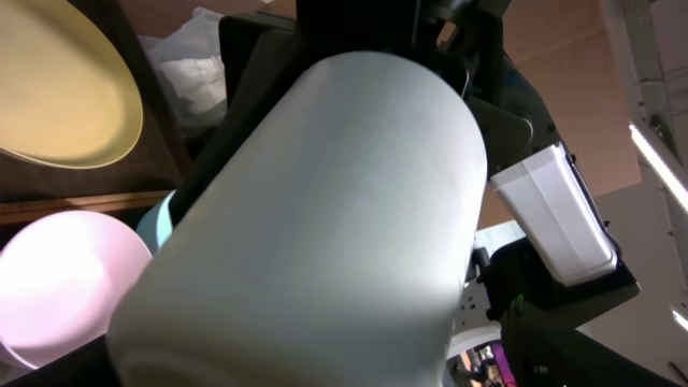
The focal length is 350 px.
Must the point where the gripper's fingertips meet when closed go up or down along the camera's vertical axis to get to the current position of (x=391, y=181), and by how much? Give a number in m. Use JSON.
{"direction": "up", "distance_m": 0.037}

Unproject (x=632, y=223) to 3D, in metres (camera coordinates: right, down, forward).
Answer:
(2.971, 0.300, 3.587)

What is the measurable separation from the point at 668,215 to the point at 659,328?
1331mm

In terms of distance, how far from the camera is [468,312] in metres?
0.387

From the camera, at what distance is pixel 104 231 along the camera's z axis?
0.294 m

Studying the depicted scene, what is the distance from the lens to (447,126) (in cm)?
9.5

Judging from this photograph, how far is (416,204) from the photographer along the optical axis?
7.6 centimetres

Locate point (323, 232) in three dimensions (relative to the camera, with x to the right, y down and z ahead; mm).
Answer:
(-4, 7, 63)

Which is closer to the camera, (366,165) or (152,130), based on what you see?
(366,165)

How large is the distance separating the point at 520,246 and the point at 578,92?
30.81 inches

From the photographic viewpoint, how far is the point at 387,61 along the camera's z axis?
9.9 cm

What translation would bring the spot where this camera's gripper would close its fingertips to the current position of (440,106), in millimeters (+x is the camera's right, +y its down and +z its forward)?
(27, -58, 1)

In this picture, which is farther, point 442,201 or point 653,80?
point 653,80

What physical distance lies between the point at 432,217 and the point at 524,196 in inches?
8.21

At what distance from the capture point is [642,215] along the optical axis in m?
3.555

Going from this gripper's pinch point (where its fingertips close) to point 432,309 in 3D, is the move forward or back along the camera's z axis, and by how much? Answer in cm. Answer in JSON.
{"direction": "back", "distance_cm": 2.7}

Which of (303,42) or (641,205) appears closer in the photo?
(303,42)

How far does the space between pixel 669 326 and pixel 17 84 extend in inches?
214.29

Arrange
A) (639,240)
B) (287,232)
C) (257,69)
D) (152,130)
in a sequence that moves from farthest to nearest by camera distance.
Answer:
1. (639,240)
2. (152,130)
3. (257,69)
4. (287,232)

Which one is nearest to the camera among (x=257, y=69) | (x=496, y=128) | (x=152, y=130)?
(x=257, y=69)

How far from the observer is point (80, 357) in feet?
0.201

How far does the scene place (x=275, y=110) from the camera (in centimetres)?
9.3

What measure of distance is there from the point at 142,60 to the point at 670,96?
422.7 centimetres

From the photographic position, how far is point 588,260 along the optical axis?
28.6cm

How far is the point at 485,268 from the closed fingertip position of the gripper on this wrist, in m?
0.336

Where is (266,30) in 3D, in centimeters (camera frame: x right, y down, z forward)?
(-3.1, -6.3, 13.4)

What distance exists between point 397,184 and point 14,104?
0.375 metres
